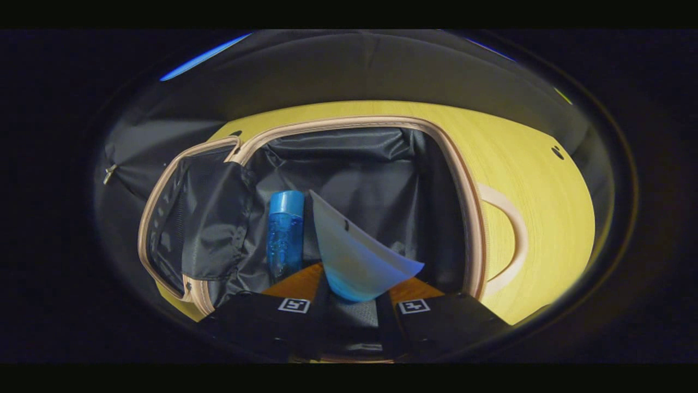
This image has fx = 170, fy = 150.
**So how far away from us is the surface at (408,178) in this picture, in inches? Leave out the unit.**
7

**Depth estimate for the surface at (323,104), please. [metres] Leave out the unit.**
0.32

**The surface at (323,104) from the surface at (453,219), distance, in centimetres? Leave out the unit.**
39

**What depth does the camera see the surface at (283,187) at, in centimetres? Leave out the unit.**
20

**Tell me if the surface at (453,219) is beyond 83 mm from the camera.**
yes

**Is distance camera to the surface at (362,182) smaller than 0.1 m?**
no

